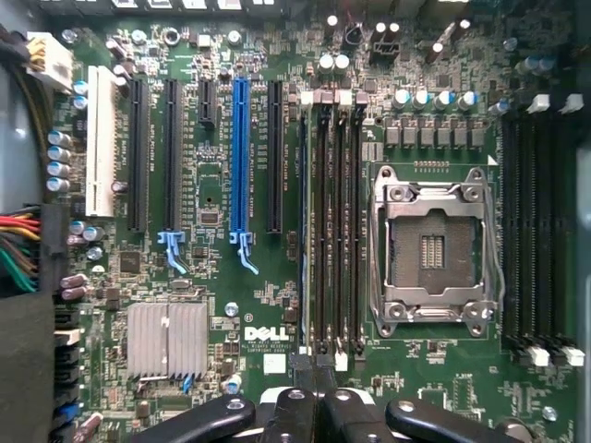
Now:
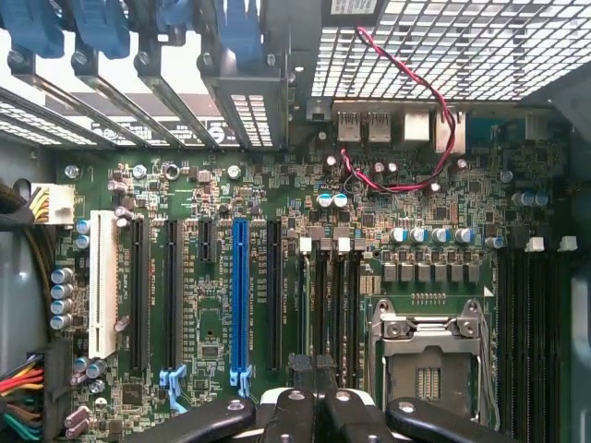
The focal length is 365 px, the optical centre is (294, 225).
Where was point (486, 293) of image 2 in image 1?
[490, 162]
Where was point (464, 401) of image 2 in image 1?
[468, 270]
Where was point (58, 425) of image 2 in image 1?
[55, 282]
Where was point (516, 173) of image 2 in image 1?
[520, 42]
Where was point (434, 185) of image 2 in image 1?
[437, 45]
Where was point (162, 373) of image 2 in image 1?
[160, 233]
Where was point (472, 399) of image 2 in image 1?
[476, 269]
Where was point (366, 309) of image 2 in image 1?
[368, 176]
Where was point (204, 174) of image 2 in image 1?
[204, 38]
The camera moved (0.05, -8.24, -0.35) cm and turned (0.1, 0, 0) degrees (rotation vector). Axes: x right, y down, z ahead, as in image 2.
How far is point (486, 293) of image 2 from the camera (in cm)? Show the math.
Match in image 1: (490, 162)
Lens distortion: small
Corrected for the turn = (490, 162) rotated by (-0.1, 0, 0) degrees = (490, 163)
Shift in y = 163 - 293 = -130 px
Pixels from centre = 163 - 225 = -62 px
Depth = (focal length · move down - pixels from centre · move ahead) / shift = (365 · (-8.24) - (-62) · (-0.35)) / (-130) = (-3007.6 - 21.7) / (-130) = -3029.3 / (-130) = 23.3 cm
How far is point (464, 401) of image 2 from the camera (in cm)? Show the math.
Match in image 1: (468, 270)
Lens distortion: small
Corrected for the turn = (468, 270) rotated by (-0.1, 0, 0) degrees = (468, 271)
Shift in y = 271 - 401 = -130 px
Pixels from centre = 271 - 225 = 46 px
Depth = (focal length · move down - pixels from centre · move ahead) / shift = (365 · (-8.24) - 46 · (-0.35)) / (-130) = (-3007.6 - (-16.1)) / (-130) = -2991.5 / (-130) = 23.0 cm
